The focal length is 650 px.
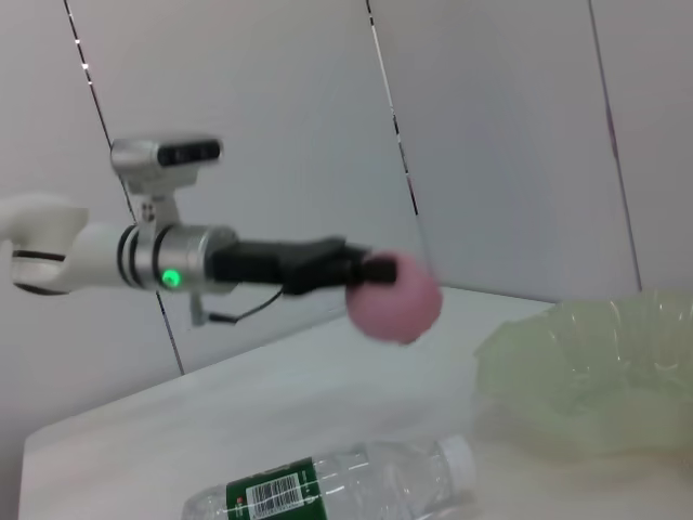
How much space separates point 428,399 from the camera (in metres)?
0.61

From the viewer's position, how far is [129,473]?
615mm

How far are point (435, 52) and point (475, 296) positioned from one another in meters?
0.33

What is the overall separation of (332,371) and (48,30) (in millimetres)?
537

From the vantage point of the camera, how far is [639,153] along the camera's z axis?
61.7 cm

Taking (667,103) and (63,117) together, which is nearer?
(667,103)

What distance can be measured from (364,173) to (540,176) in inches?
12.08

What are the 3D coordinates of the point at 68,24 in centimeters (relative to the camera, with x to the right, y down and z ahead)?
(-34.9, -29.1, 81.1)

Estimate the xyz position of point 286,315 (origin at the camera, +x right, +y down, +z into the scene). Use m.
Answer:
(-0.098, 0.079, 0.956)

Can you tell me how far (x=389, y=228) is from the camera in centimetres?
100.2

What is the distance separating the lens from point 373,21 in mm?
952

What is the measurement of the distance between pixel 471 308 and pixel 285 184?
0.31 meters

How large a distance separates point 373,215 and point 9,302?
501 millimetres

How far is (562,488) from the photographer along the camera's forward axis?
418 millimetres

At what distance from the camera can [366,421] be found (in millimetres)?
592

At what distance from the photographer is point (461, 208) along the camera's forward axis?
35.52 inches

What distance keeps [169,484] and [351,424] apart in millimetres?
165

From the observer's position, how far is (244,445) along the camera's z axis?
2.006 feet

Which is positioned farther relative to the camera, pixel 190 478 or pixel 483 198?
pixel 483 198

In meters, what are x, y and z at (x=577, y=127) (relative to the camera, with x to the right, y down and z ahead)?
(0.228, -0.137, 0.674)

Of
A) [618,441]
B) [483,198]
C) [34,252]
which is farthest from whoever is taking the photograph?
[483,198]

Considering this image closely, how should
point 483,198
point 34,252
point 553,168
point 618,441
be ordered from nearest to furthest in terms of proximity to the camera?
1. point 618,441
2. point 34,252
3. point 553,168
4. point 483,198
